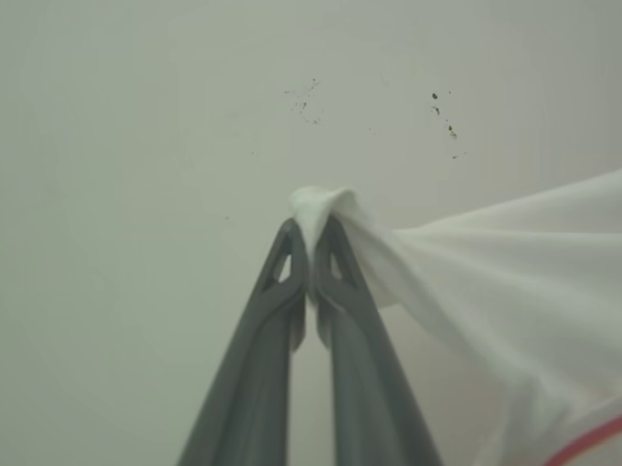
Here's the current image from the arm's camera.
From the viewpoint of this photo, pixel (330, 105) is 33.9 centimetres away.
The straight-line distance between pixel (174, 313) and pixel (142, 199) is 9.5 centimetres.
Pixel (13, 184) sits 36.2 centimetres from the camera.
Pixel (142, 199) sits 32.9 centimetres from the camera.
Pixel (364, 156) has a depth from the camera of 32.7 centimetres.
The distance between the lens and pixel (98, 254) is 33.4 centimetres.
